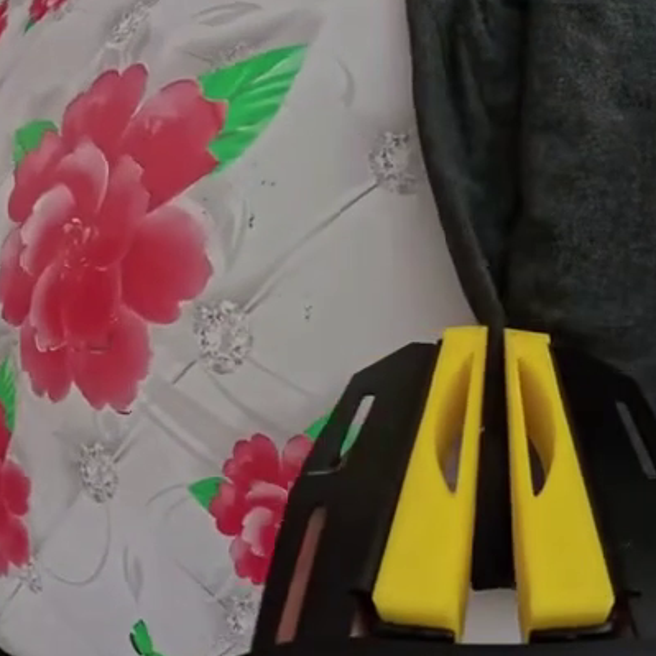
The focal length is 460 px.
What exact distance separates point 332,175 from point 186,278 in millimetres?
93

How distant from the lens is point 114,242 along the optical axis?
0.27 meters

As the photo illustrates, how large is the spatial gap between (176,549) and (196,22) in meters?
0.31

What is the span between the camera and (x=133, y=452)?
0.837 ft

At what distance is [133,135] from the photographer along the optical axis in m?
0.28

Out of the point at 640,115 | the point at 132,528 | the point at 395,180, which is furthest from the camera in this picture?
the point at 132,528

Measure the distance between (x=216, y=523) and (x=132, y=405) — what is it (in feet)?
0.26

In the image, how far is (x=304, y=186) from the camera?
0.23 meters

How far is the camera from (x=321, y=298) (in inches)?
8.59

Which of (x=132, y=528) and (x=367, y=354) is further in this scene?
(x=132, y=528)

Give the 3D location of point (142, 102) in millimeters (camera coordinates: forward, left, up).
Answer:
(277, 128, 138)

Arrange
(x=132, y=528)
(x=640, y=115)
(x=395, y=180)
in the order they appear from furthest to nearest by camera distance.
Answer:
(x=132, y=528) > (x=395, y=180) > (x=640, y=115)

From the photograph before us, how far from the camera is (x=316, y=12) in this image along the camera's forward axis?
23.9cm

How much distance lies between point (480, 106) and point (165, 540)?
277 millimetres

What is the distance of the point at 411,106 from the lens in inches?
8.31

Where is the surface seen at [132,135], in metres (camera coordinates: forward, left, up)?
(0.276, 0.130, 0.115)

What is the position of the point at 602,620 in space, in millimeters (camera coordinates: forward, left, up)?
(51, -36, -44)

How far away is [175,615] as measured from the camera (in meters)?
0.24

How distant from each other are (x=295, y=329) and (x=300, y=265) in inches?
1.18

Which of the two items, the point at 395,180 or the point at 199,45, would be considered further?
the point at 199,45

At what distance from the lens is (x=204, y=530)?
0.23 m

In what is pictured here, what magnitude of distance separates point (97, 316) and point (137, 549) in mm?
133
